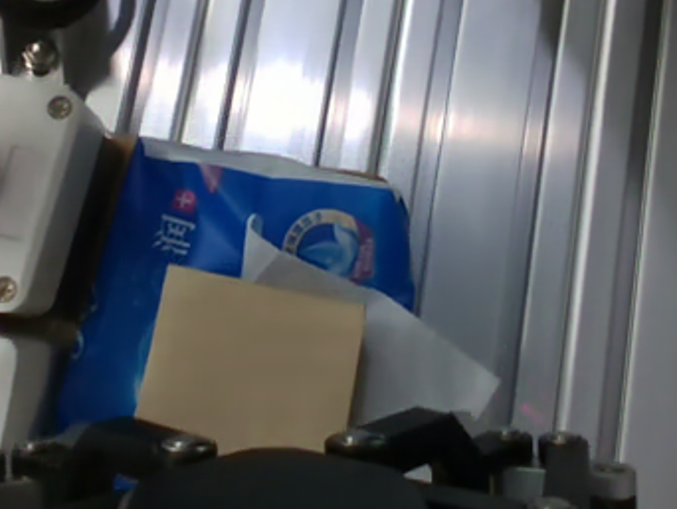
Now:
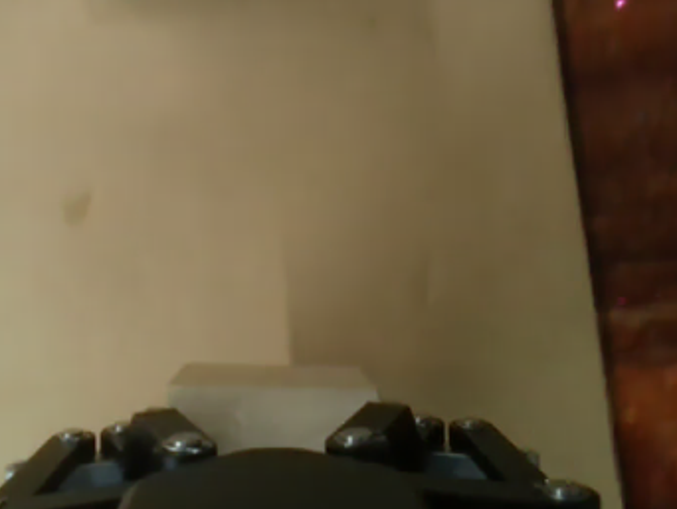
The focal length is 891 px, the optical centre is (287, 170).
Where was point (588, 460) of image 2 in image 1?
out of view
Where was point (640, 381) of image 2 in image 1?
out of view
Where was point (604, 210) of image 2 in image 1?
out of view
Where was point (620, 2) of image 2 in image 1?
out of view
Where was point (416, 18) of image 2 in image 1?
out of view
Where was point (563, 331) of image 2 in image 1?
out of view
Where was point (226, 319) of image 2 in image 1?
out of view
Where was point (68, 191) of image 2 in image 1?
out of view
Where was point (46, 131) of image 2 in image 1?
out of view
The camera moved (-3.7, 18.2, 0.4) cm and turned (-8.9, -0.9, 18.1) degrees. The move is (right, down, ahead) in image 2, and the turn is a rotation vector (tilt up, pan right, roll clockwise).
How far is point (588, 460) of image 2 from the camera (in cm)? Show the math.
Same point in image 1: out of view, so can't triangulate
Depth by eye ≈ 32.9 cm
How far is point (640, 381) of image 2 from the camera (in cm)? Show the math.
Same point in image 1: out of view, so can't triangulate
Depth by eye ≈ 33.1 cm
